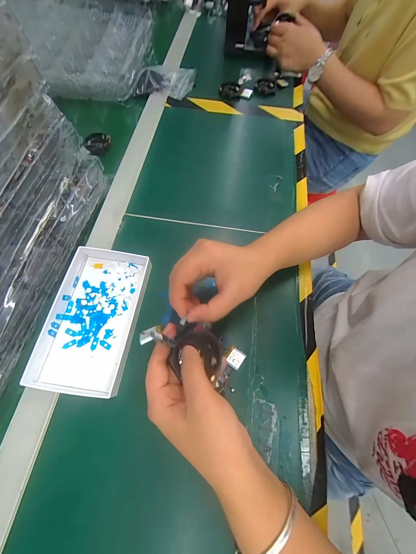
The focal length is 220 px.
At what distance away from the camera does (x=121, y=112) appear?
19.81 inches

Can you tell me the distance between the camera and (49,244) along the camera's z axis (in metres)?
0.30

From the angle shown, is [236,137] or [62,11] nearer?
[236,137]

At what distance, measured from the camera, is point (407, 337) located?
217 millimetres

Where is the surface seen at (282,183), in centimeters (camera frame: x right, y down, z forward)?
(13.2, -16.7, 39.9)

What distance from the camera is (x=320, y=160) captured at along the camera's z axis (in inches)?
27.39

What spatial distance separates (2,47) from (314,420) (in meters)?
0.49

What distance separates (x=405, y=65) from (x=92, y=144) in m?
0.62

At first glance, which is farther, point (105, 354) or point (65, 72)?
point (65, 72)

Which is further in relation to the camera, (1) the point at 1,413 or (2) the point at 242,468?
(1) the point at 1,413

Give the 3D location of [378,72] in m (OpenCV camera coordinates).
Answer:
(0.359, -0.432, 0.471)

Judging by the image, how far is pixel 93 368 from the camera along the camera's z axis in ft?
0.88

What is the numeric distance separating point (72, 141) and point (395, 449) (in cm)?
52.7

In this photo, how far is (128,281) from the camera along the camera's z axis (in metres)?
0.32

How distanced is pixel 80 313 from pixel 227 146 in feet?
1.31

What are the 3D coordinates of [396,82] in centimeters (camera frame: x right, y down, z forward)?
(38.3, -39.6, 45.5)

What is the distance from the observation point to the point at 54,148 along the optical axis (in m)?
0.30

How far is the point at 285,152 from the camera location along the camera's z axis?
1.446 feet

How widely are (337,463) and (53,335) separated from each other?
0.48 meters

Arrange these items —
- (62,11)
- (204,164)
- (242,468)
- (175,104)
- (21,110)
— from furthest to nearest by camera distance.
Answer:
(62,11) → (175,104) → (204,164) → (21,110) → (242,468)

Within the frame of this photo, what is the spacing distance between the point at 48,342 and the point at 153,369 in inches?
6.26

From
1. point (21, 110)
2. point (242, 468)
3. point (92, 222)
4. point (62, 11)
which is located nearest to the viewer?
point (242, 468)

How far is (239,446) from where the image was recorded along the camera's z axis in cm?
16.8
